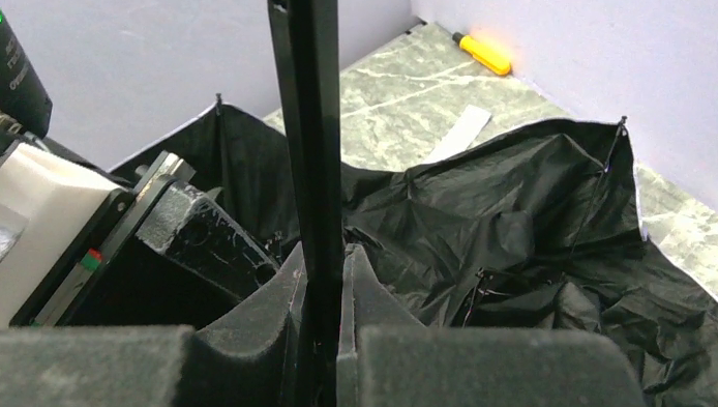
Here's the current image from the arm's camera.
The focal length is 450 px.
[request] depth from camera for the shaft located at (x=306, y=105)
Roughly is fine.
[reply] Roughly 7 cm from the viewpoint.
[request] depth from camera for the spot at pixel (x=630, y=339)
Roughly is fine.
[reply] Roughly 33 cm from the viewpoint.
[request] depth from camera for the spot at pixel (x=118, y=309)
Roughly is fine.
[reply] Roughly 14 cm from the viewpoint.
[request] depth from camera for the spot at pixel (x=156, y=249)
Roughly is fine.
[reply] Roughly 13 cm from the viewpoint.
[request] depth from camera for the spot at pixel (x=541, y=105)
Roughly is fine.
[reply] Roughly 52 cm from the viewpoint.
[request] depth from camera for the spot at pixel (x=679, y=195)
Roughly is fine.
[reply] Roughly 42 cm from the viewpoint.
